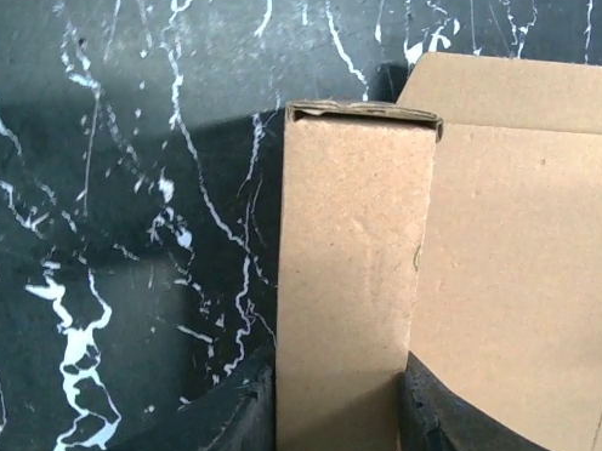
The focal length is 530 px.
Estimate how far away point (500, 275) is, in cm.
25.9
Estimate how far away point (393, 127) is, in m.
0.104
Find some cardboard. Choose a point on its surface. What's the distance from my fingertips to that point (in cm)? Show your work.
Where the fingertips would meet: pixel (335, 350), depth ≈ 14.9 cm
Cardboard: pixel (362, 143), depth ≈ 10.3 cm
Forward = object depth - fingertip depth = 10.3 - 14.9 = -4.6 cm
Right of the fingertips ≈ 0.6 cm
Down from the fingertips ≈ -4.6 cm
Distance = sqrt(forward^2 + right^2 + down^2) = sqrt((-4.6)^2 + 0.6^2 + (-4.6)^2) = 6.5 cm
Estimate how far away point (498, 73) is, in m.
0.235
